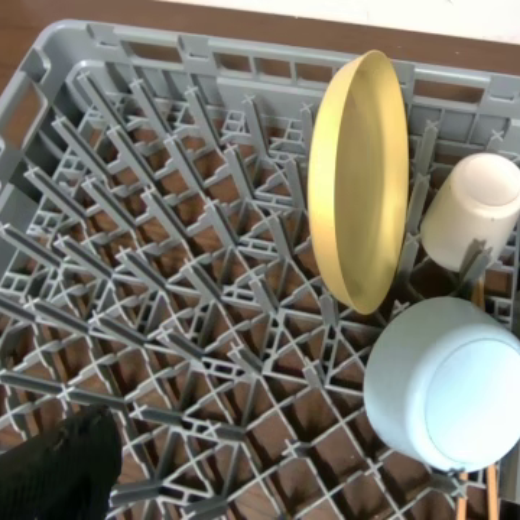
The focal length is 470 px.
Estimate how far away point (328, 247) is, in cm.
27.7
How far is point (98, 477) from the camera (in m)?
0.087
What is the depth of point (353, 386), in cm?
38.7
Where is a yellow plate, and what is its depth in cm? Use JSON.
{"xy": [357, 165], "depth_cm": 37.3}
